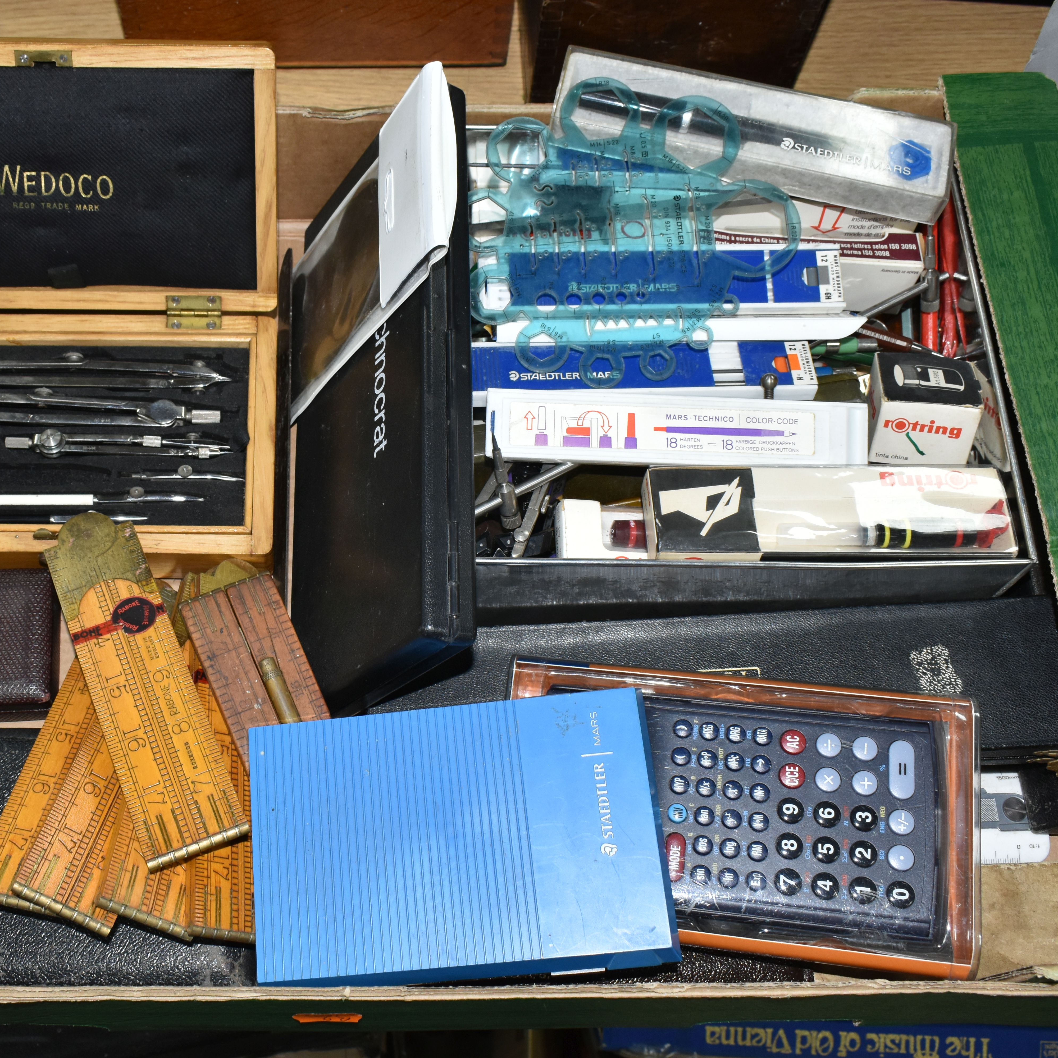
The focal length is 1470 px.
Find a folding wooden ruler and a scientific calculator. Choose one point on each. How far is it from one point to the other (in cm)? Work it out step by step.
Folding wooden ruler: pixel (144, 693), depth: about 60.5 cm
Scientific calculator: pixel (808, 816), depth: about 57.5 cm
Difference across the image: about 26.8 cm
Depth difference = 60.5 - 57.5 = 3.0 cm
Total distance = sqrt(difference across the image^2 + depth difference^2) = sqrt(26.8^2 + 3.0^2) = 27.0 cm
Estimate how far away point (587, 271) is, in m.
0.663
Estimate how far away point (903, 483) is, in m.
0.616
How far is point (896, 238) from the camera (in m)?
0.686
